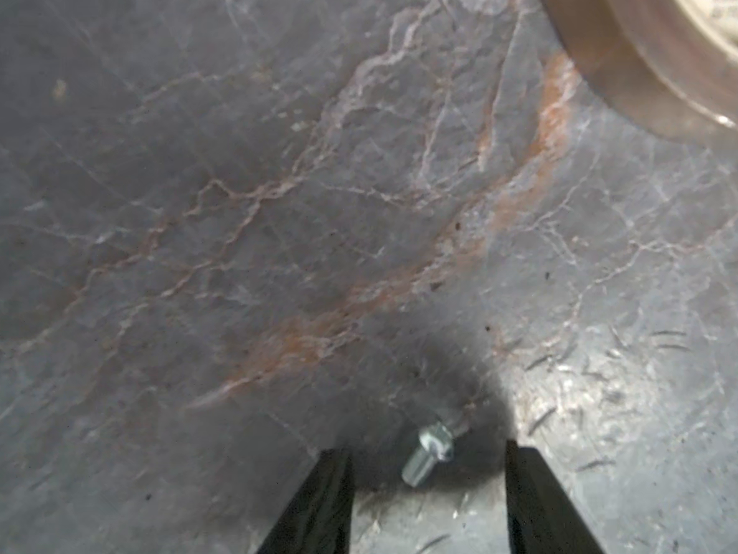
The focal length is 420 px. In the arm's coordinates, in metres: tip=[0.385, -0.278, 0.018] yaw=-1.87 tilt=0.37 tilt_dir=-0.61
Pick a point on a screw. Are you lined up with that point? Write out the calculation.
Screw: pixel (436, 439)
Going straight down, the gripper lands at: (421, 469)
Offset right in the picture: about 0.003 m
Offset up in the picture: about 0.007 m
Picture right, in the arm's axes = (cos(yaw), sin(yaw)) = (cos(-1.87), sin(-1.87)) = (-0.295, -0.956)
Picture up, in the arm's axes = (-sin(yaw), cos(yaw)) = (0.956, -0.295)
Move = offset right * picture right + offset up * picture up = 0.003 * (-0.295, -0.956) + 0.007 * (0.956, -0.295) = (0.006, -0.005) m
Target = tip + move = (0.385, -0.278) + (0.006, -0.005) = (0.391, -0.283) m
Distance to move = sqrt(0.006^2 + (-0.005)^2) = 0.008 m
Lined up (within 0.02 m)? 0.008 < 0.02, so yes
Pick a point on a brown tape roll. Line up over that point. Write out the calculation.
Brown tape roll: pixel (693, 88)
Going straight down, the gripper lands at: (421, 469)
Offset right in the picture: about 0.045 m
Offset up in the picture: about 0.077 m
Picture right, in the arm's axes = (cos(yaw), sin(yaw)) = (cos(-1.87), sin(-1.87)) = (-0.295, -0.956)
Picture up, in the arm's axes = (-sin(yaw), cos(yaw)) = (0.956, -0.295)
Move = offset right * picture right + offset up * picture up = 0.045 * (-0.295, -0.956) + 0.077 * (0.956, -0.295) = (0.060, -0.066) m
Target = tip + move = (0.385, -0.278) + (0.060, -0.066) = (0.445, -0.344) m
Distance to move = sqrt(0.060^2 + (-0.066)^2) = 0.089 m
Lined up before the move (within 0.02 m)? 0.089 >= 0.02, so no
